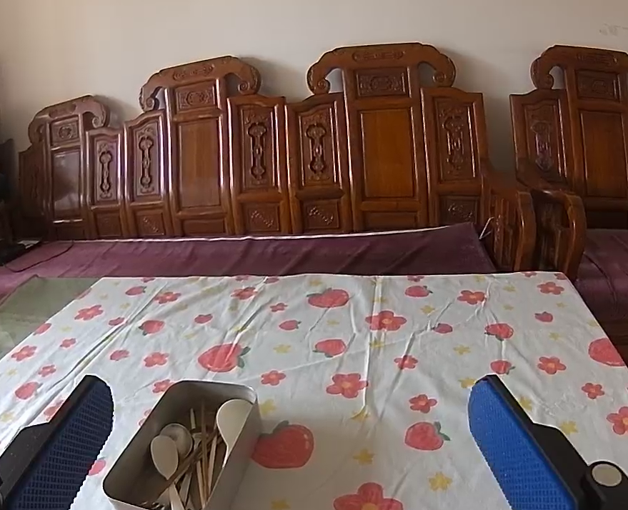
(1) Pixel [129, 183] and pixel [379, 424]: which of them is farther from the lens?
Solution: Pixel [129, 183].
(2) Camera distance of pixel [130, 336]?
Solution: Looks like 76 cm.
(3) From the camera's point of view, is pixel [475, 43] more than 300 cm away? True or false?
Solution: False
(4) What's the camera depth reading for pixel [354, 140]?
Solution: Depth: 149 cm.
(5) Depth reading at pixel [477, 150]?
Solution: Estimated at 141 cm.
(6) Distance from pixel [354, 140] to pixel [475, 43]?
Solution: The distance is about 57 cm.
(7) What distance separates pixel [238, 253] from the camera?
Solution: Maybe 142 cm.
